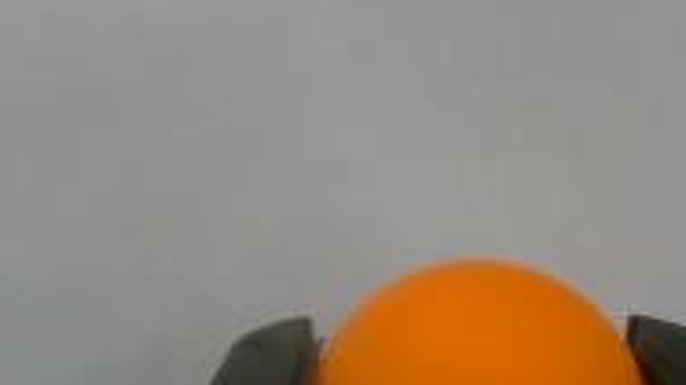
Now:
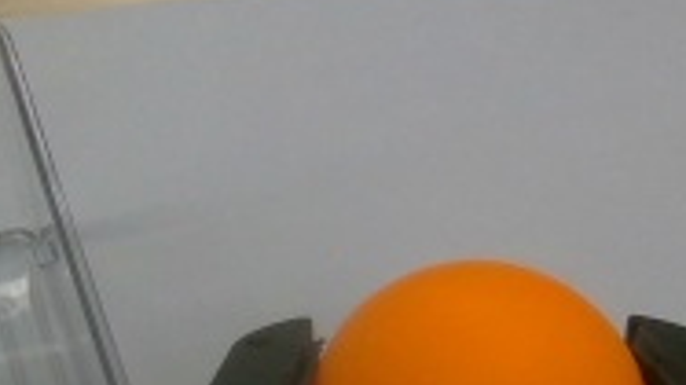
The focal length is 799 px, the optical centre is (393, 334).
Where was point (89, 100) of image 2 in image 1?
out of view
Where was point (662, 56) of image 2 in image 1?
out of view
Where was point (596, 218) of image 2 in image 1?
out of view
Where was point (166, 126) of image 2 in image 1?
out of view
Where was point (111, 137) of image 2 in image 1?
out of view
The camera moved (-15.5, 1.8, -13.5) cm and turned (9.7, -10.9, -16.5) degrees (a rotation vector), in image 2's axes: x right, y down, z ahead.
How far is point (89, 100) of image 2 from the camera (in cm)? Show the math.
Match in image 1: out of view, so can't triangulate
Depth by eye ≈ 28.0 cm
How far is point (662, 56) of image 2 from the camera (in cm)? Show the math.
Match in image 1: out of view, so can't triangulate
Depth by eye ≈ 36.5 cm
